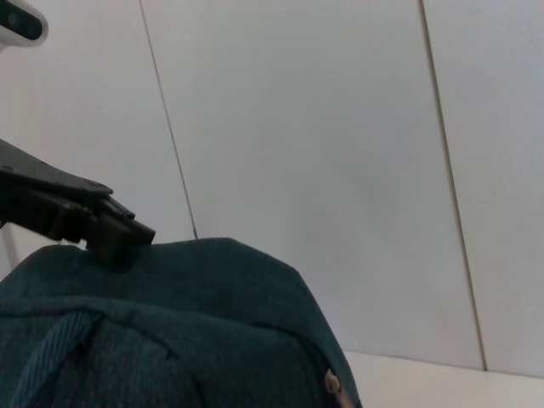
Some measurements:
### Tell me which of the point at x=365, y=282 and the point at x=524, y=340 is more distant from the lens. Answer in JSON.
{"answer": "point at x=365, y=282"}

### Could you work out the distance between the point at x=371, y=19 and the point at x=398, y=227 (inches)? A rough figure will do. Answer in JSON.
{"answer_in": 7}

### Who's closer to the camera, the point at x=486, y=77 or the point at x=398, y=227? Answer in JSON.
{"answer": "point at x=486, y=77"}

